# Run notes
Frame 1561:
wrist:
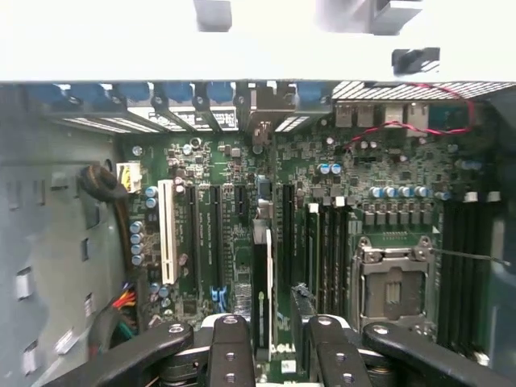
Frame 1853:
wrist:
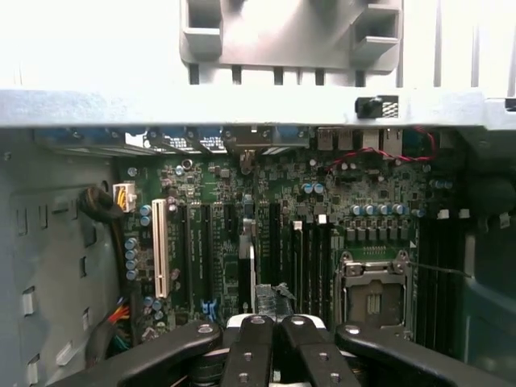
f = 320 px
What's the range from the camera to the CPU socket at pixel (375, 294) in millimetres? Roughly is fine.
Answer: 302 millimeters
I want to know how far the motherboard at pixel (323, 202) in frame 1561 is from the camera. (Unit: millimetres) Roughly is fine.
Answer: 258 millimeters
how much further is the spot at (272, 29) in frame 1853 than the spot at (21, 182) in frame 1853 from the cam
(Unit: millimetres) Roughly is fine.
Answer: 133 millimeters
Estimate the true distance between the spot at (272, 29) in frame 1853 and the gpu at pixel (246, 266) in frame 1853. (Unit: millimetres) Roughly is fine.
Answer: 219 millimeters
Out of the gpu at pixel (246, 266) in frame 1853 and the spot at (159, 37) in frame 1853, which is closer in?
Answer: the gpu at pixel (246, 266) in frame 1853
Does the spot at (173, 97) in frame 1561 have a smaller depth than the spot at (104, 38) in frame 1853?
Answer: yes
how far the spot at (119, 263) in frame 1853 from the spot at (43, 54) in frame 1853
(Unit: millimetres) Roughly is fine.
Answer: 199 millimeters
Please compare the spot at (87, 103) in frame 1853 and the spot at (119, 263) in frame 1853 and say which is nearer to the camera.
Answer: the spot at (87, 103) in frame 1853
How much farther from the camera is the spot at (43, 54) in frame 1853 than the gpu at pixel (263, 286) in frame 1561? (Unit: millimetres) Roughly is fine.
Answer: 76 millimeters
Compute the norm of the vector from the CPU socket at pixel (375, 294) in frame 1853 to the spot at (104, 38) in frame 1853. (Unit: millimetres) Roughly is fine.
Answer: 345 millimeters
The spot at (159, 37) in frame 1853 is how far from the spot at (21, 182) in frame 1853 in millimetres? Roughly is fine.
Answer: 191 millimeters
